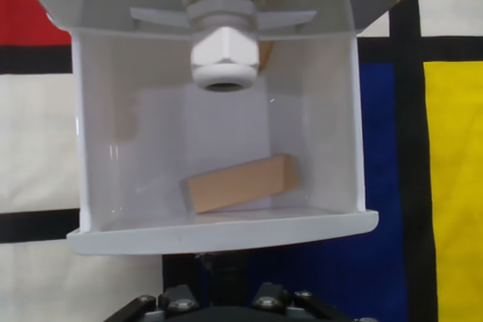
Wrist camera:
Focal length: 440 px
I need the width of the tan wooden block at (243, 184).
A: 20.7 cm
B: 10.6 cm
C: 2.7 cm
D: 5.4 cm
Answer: C: 2.7 cm
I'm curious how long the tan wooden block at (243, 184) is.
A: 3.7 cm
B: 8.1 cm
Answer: B: 8.1 cm
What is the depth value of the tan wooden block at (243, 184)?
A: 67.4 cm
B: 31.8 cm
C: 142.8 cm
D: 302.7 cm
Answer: B: 31.8 cm
